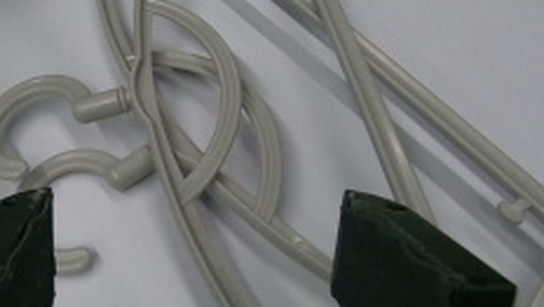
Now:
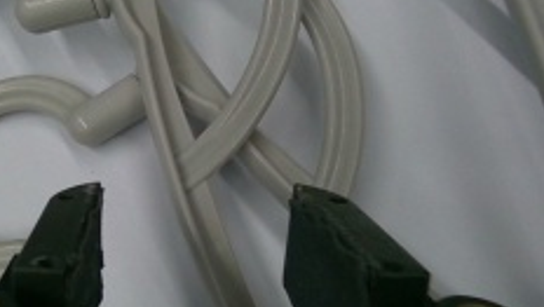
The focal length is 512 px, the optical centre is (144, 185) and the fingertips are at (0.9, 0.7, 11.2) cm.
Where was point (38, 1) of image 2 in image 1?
[86, 104]
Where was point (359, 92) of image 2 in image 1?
[279, 145]
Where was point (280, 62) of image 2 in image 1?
[232, 129]
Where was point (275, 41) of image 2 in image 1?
[228, 117]
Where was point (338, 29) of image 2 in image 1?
[263, 109]
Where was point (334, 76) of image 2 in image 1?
[263, 137]
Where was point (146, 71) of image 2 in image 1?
[153, 140]
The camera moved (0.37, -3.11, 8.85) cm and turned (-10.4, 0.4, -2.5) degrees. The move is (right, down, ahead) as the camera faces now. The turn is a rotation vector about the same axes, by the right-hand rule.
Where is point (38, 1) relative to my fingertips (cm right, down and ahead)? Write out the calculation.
Match in image 1: (86, 104)
Lens distortion: small
Corrected for the turn = (86, 104) rotated by (10.4, -0.4, 2.5) degrees = (85, 2)
Parallax in x = 85 - 38 = 47 px
Pixels from centre = 85 - 144 = -59 px
Depth = (focal length · move right - pixels from centre · move ahead) / parallax = (512 · 0.37 - (-59) · 8.85) / 47 = (189.44 - (-522.15)) / 47 = 711.59 / 47 = 15.1 cm
Right of the camera = (x - centre x) · depth / focal length = (38 - 144) · 15.1 / 512 = -3.1 cm
Down from the camera = (y - centre y) · depth / focal length = (1 - 185) · 15.1 / 512 = -5.4 cm
From the fingertips = (right, down, depth) - fingertips = (-3.1, -5.4, 15.1) - (0.9, 0.7, 11.2) = (-4.0, -6.1, 3.9) cm
Between the fingers? no
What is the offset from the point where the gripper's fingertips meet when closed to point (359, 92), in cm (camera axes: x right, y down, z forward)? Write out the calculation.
Match in image 1: (279, 145)
Lens distortion: small
Corrected for the turn = (279, 145) rotated by (10.4, -0.4, 2.5) degrees = (283, 55)
Parallax in x = 283 - 359 = -76 px
Pixels from centre = 283 - 144 = 139 px
Depth = (focal length · move right - pixels from centre · move ahead) / parallax = (512 · 0.37 - 139 · 8.85) / (-76) = (189.44 - 1230.15) / (-76) = -1040.71 / (-76) = 13.7 cm
Right of the camera = (x - centre x) · depth / focal length = (359 - 144) · 13.7 / 512 = 5.8 cm
Down from the camera = (y - centre y) · depth / focal length = (92 - 185) · 13.7 / 512 = -2.5 cm
From the fingertips = (right, down, depth) - fingertips = (5.8, -2.5, 13.7) - (0.9, 0.7, 11.2) = (4.9, -3.2, 2.5) cm
Between the fingers? no
